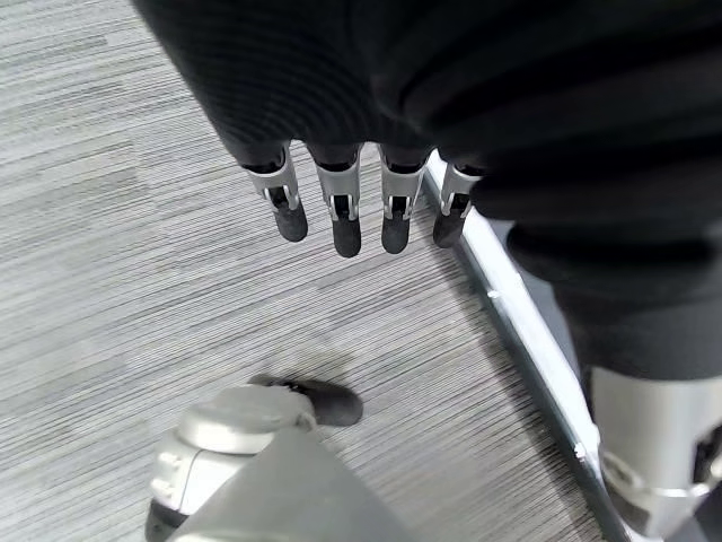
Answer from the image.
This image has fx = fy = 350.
The depth of the spot at x=97, y=505 is 495 millimeters.
The depth of the spot at x=625, y=384 is 77 millimeters.
The depth of the spot at x=42, y=317 is 530 millimeters.
